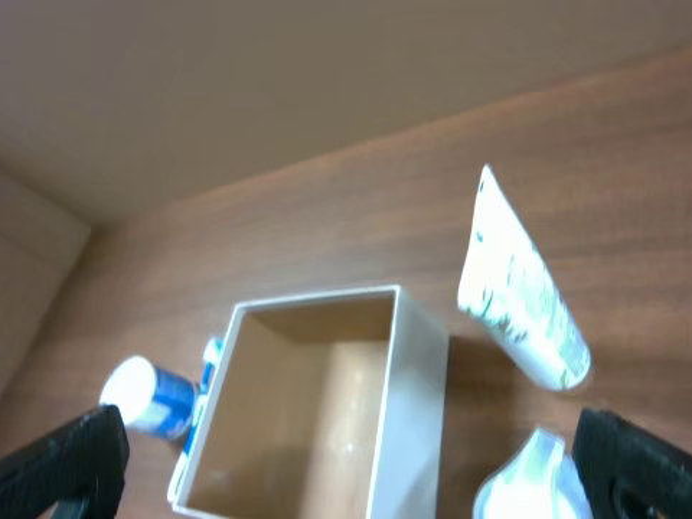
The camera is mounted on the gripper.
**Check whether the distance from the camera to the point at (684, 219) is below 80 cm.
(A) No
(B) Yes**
(B)

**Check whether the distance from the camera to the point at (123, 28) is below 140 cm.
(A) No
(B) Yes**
(B)

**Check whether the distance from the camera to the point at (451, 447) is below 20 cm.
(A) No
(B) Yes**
(A)

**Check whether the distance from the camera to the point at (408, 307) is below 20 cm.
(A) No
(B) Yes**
(A)

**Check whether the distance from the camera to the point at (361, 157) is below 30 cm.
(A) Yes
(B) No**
(B)

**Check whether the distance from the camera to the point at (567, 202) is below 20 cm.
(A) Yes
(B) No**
(B)

